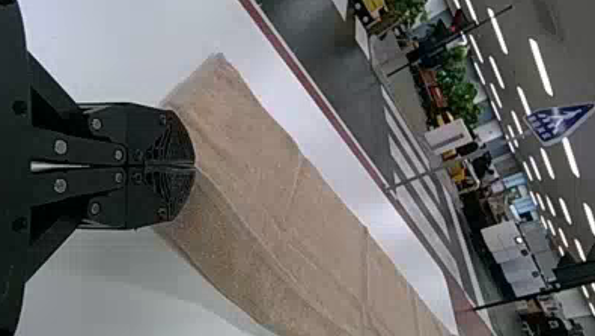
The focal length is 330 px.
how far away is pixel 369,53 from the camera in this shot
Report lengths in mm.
6950 millimetres
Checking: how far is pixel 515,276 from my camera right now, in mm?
7247 millimetres
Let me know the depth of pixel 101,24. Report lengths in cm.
32.4 centimetres
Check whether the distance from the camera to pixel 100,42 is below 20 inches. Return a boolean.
true
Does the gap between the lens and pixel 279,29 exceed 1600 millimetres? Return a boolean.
true
